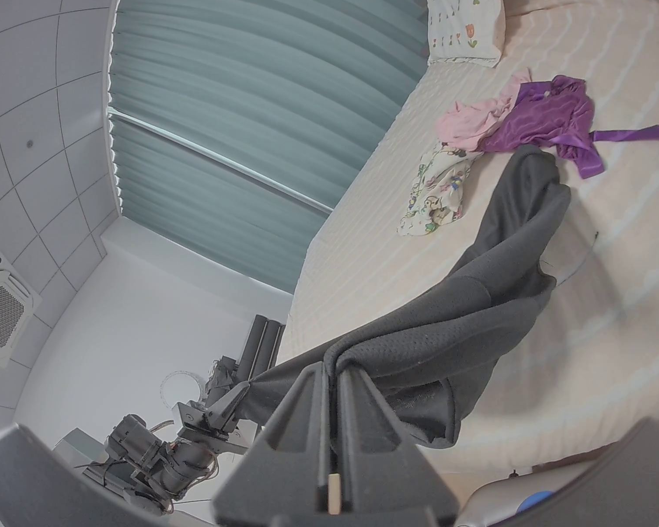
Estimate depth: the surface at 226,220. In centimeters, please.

Looks like 233.8 centimeters.

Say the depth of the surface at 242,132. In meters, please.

The camera is 1.595 meters from the surface at 242,132.

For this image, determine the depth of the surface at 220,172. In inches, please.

The surface at 220,172 sits about 74.4 inches away.

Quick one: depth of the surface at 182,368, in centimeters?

Somewhere near 226.9 centimeters.

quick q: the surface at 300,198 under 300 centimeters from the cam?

Yes.

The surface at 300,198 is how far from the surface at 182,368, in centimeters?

Roughly 236.7 centimeters in a straight line.

